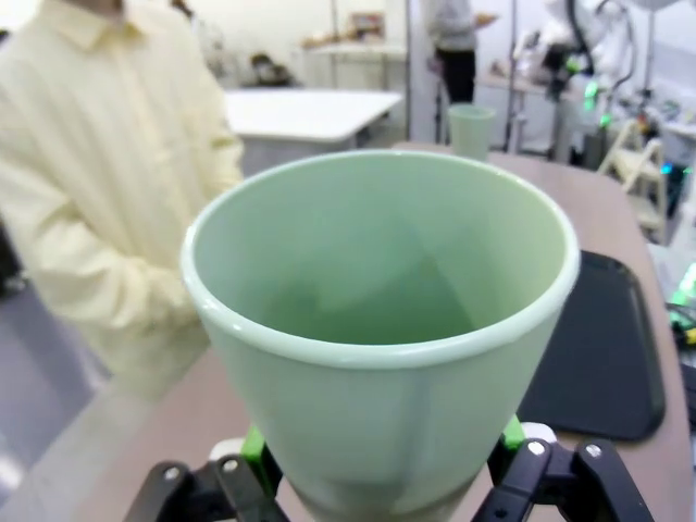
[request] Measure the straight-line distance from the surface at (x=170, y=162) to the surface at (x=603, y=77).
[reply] Close to 219.0 cm.
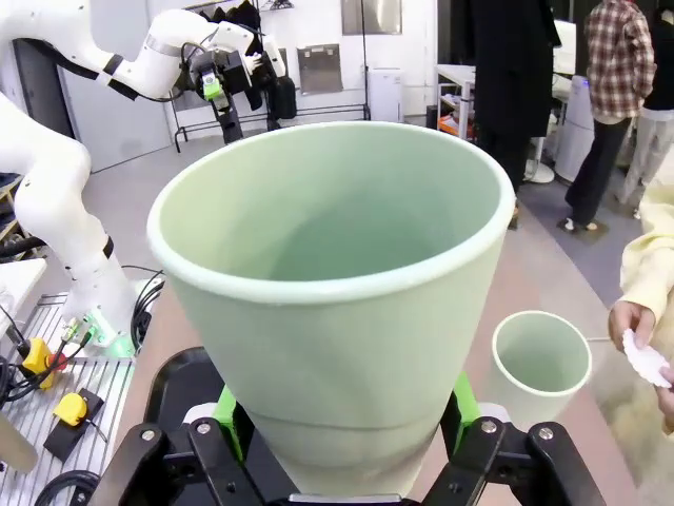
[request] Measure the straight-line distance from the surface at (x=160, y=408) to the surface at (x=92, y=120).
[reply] Close to 417.3 cm.
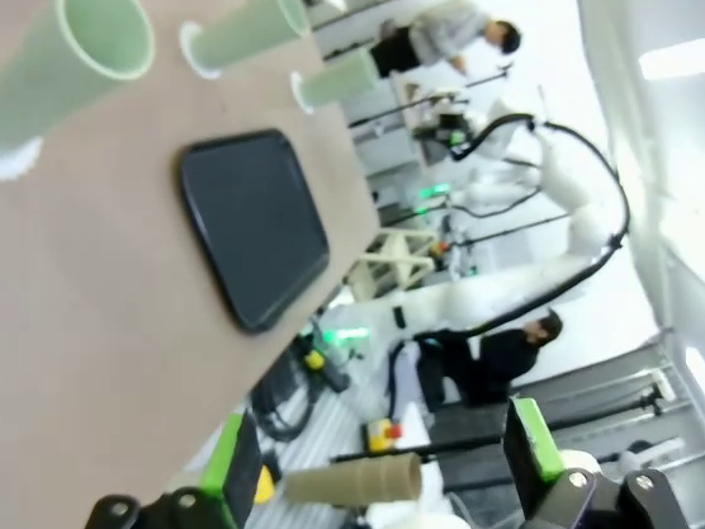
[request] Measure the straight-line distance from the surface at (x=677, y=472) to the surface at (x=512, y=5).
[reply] Close to 395.2 cm.
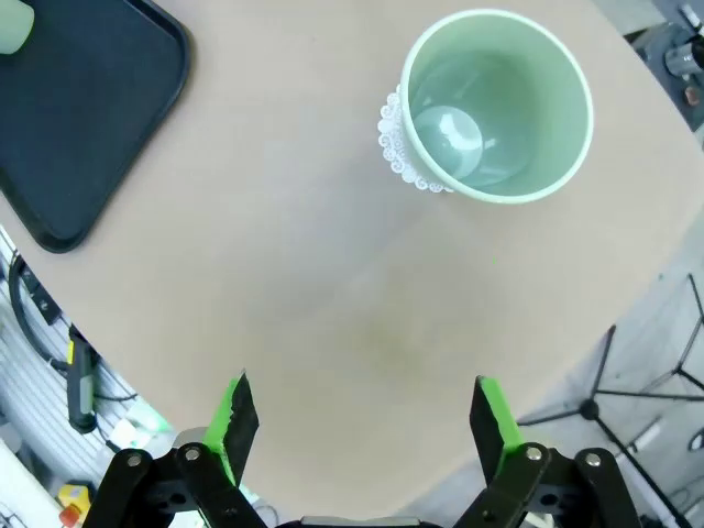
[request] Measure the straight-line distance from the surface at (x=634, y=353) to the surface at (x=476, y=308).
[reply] Close to 133.3 cm.
